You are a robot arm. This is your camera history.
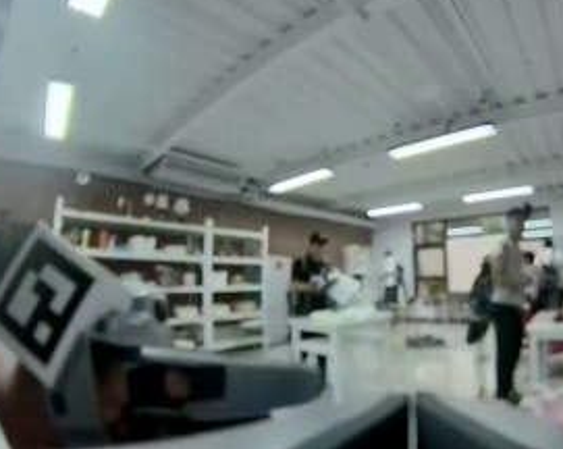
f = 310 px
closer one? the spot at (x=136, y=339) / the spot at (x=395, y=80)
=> spot at (x=136, y=339)
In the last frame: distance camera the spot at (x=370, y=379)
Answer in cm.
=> 308
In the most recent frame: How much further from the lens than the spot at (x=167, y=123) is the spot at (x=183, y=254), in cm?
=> 69
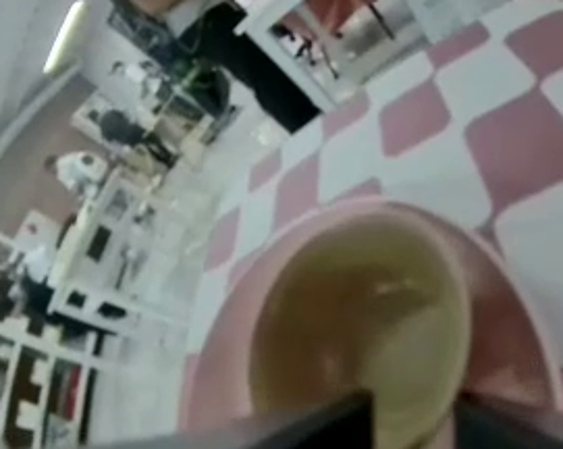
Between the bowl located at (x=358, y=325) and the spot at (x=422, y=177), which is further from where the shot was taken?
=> spot at (x=422, y=177)
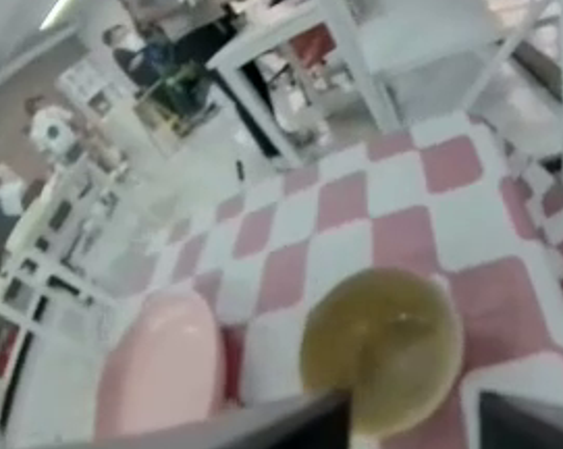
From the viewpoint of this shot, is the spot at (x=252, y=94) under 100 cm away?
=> No.
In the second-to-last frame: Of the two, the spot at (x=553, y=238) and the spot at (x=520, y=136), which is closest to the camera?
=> spot at (x=553, y=238)
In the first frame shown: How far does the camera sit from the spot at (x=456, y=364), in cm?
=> 310
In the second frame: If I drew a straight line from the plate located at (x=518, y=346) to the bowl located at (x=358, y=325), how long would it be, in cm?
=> 9
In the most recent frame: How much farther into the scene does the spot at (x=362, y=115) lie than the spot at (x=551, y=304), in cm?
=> 169
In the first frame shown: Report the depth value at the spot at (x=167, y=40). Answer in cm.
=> 247
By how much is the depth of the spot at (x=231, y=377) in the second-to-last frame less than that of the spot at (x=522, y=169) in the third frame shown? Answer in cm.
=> 20
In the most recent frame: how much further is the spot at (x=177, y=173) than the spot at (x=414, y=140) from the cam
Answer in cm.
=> 291
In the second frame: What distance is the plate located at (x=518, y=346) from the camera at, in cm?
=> 8
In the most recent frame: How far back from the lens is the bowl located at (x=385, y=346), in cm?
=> 22
